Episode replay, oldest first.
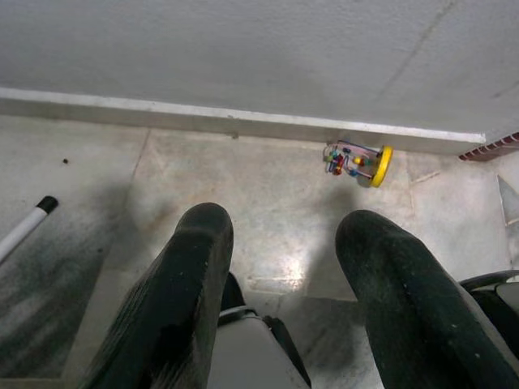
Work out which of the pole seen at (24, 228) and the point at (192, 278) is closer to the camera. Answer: Weighing the pole seen at (24, 228) against the point at (192, 278) for camera distance, the nearer is the point at (192, 278).
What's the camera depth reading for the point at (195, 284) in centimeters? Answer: The estimated depth of the point at (195, 284) from the camera is 6.1cm.
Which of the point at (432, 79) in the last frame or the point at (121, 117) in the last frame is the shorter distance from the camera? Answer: For the point at (432, 79) in the last frame versus the point at (121, 117) in the last frame, closer to the camera is the point at (432, 79) in the last frame.
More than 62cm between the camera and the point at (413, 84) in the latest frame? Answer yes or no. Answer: no
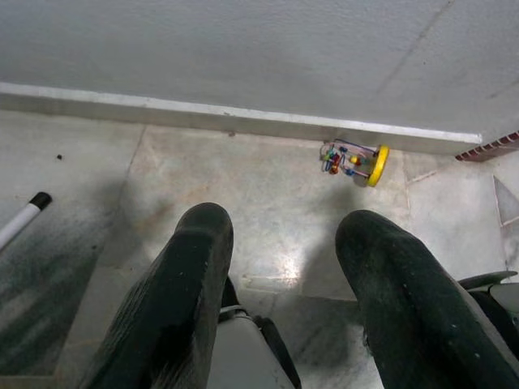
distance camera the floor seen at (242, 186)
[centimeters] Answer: The depth of the floor seen at (242, 186) is 66.6cm.
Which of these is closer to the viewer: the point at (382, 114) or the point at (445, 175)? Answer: Depth-wise, of the point at (382, 114) and the point at (445, 175), the nearer is the point at (382, 114).
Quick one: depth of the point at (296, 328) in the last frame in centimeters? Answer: Looking through the camera, the point at (296, 328) in the last frame is about 63.0cm away.
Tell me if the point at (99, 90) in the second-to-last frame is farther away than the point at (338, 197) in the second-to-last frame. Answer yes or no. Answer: no
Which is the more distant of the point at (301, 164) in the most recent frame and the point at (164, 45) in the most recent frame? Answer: Checking the point at (301, 164) in the most recent frame against the point at (164, 45) in the most recent frame, the farther from the camera turns out to be the point at (301, 164) in the most recent frame.
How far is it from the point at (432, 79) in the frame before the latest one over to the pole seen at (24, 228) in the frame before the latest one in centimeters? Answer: Taking depth into account, the point at (432, 79) in the frame before the latest one and the pole seen at (24, 228) in the frame before the latest one are 72.1cm apart.
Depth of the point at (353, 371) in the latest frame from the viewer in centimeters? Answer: From the lens, the point at (353, 371) in the latest frame is about 62.3cm away.
